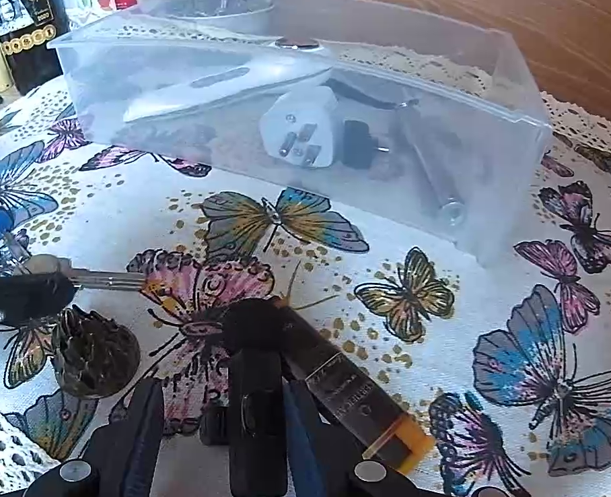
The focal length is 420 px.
Input: Depth check: is the spot at pixel column 155, row 62 in front of the spot at pixel column 369, row 398 from the camera's point of view? Write 1 for yes and 0 for no.
Output: 0
Input: How far away does the spot at pixel column 16, row 46 sit from the point where this was shot? Round it.
Output: 28 cm.
Input: Compute the depth of the spot at pixel column 351, row 349 in camera coordinates. Round it.
Output: 15 cm.
